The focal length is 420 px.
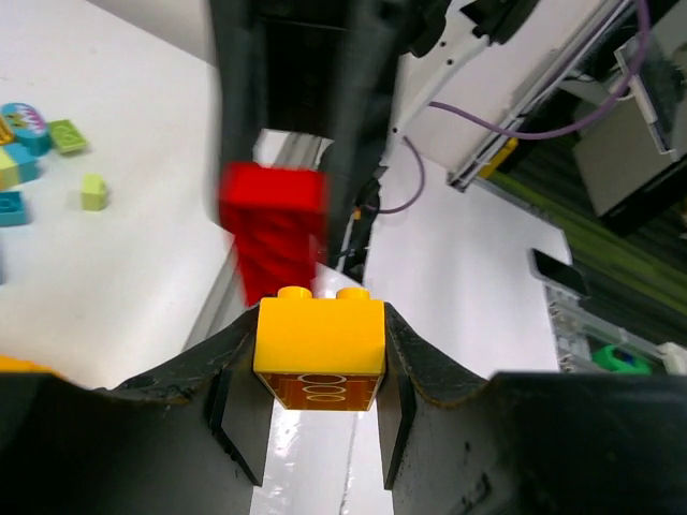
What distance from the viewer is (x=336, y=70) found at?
183 millimetres

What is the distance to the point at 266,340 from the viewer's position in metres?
0.106

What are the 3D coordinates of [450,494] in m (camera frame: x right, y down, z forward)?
(0.015, 0.032, 0.057)

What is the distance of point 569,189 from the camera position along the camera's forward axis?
3.715 meters

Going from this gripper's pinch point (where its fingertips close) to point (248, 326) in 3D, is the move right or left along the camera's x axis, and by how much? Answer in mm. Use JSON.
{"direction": "left", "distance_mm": 19}

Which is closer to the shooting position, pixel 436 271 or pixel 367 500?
pixel 367 500

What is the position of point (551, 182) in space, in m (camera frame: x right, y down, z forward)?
(1.794, -0.678, 3.619)

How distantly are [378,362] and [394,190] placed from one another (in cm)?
72.0

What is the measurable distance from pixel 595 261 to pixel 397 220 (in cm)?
303.0

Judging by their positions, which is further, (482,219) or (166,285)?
(482,219)

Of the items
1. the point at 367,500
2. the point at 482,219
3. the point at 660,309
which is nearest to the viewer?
the point at 367,500

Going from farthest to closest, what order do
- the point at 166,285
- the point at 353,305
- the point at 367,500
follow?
1. the point at 166,285
2. the point at 367,500
3. the point at 353,305

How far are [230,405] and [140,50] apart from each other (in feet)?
2.661

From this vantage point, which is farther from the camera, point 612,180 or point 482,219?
point 612,180

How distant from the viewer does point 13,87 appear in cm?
56.2

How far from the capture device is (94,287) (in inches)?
18.10

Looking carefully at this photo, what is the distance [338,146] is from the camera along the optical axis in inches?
5.58

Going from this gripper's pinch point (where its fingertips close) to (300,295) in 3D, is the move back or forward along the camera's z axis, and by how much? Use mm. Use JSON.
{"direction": "back", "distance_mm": 35}

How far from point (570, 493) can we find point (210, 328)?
50.0 cm

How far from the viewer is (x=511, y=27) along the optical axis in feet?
1.526

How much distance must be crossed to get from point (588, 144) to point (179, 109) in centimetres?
426.7

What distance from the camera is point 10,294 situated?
418mm

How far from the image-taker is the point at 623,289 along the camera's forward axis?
123.34 inches

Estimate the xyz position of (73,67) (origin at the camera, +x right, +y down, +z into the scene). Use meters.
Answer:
(-0.408, -0.294, 0.629)

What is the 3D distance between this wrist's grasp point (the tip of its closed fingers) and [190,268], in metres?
0.418

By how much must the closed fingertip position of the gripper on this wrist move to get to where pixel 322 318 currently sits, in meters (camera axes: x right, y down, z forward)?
(0.001, -0.002, -0.042)

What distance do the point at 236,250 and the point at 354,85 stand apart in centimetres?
7.1
